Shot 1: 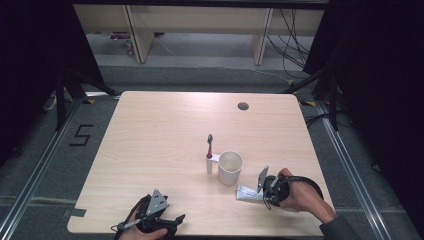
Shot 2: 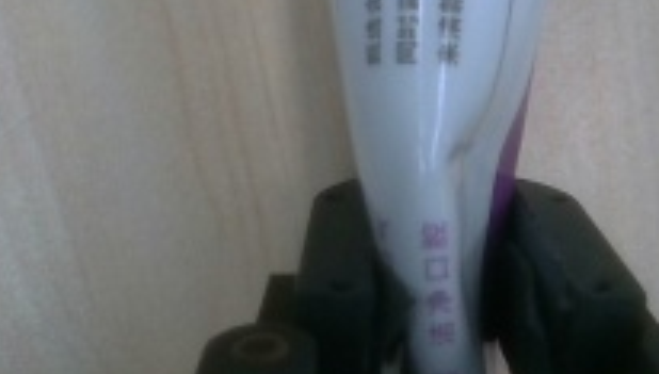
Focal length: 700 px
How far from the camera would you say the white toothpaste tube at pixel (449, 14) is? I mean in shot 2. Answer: around 2.5 inches
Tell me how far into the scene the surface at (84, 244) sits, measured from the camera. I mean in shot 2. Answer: around 4.4 inches
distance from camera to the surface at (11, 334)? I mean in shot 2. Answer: around 4.6 inches
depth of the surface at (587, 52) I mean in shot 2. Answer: around 4.2 inches
